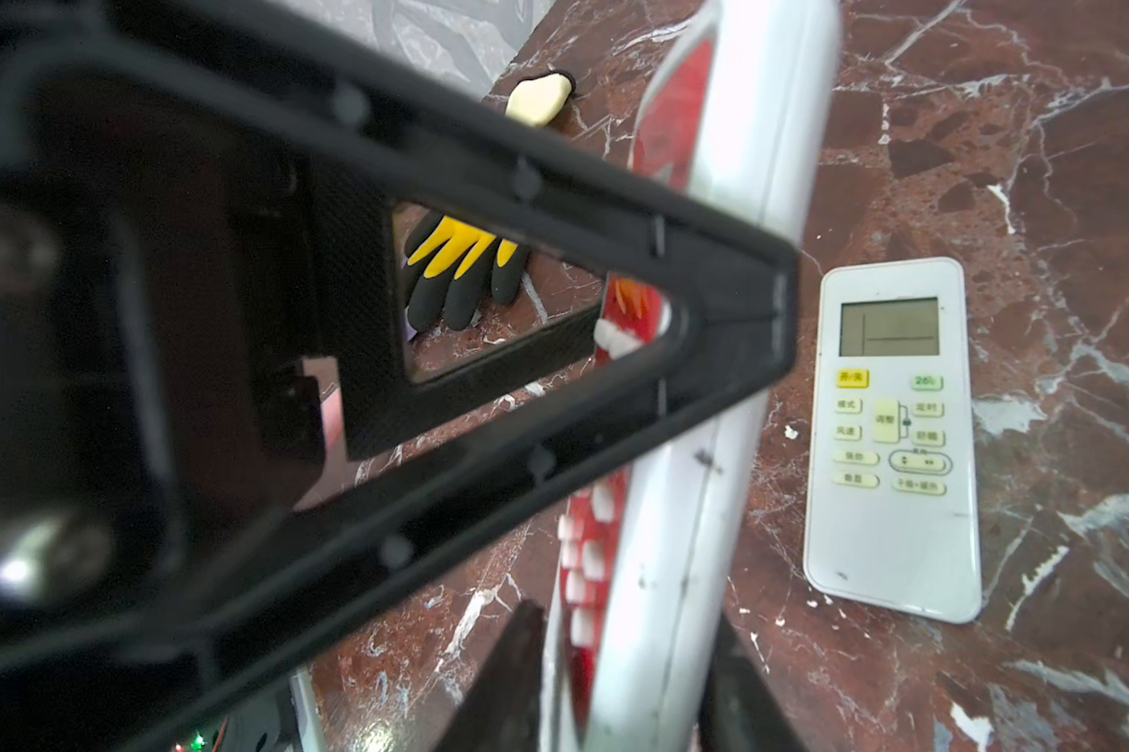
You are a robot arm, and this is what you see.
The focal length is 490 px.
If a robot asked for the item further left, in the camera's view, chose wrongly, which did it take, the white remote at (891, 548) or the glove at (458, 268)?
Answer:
the white remote
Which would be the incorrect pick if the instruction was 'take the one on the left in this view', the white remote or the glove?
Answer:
the white remote
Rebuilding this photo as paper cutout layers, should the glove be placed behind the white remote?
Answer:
yes
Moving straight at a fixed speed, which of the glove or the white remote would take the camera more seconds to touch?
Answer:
the glove
